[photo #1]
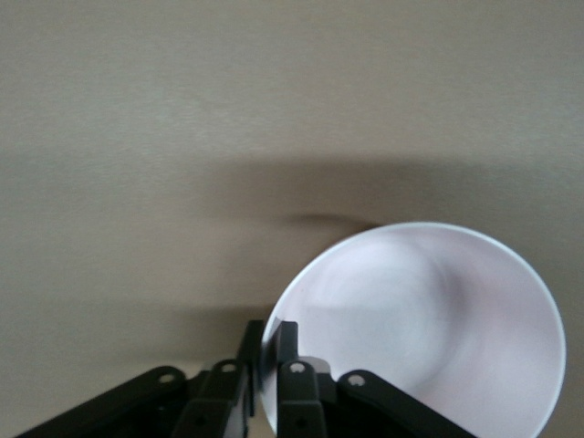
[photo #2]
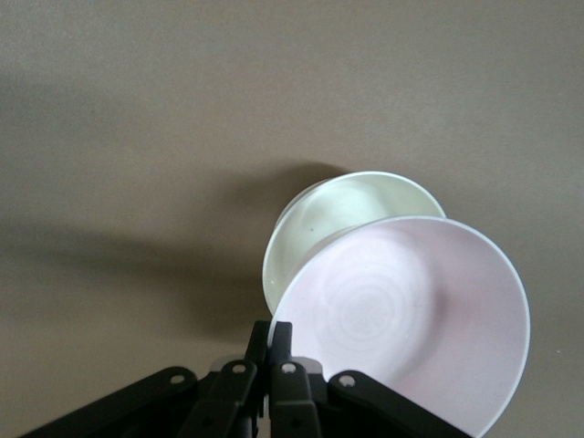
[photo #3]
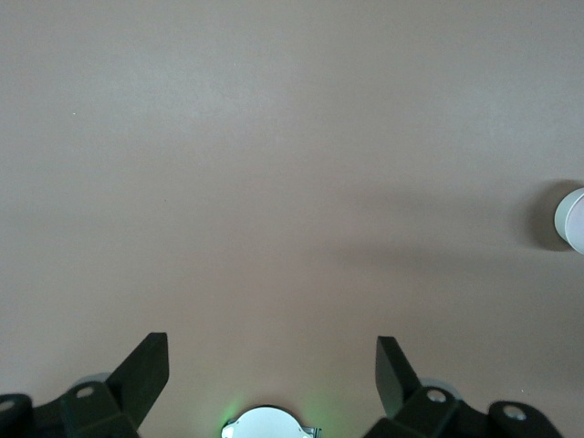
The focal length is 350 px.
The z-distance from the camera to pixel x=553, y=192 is 59.1 cm.
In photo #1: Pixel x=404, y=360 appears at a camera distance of 17.0 cm.
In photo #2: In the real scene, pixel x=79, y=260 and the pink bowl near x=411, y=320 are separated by 20.1 cm, point to point.
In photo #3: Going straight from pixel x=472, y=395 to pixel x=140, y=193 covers 73.5 cm.
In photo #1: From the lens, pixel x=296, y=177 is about 17.1 cm away.
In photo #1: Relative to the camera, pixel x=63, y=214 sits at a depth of 17.4 cm.
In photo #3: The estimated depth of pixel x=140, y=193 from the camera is 62.5 cm.
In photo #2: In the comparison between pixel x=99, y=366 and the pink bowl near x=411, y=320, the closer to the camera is the pink bowl near x=411, y=320.
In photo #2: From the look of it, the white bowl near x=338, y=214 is 22.5 cm from the camera.
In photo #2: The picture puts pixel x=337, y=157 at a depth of 22.7 cm.
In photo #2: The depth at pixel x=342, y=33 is 20.8 cm.
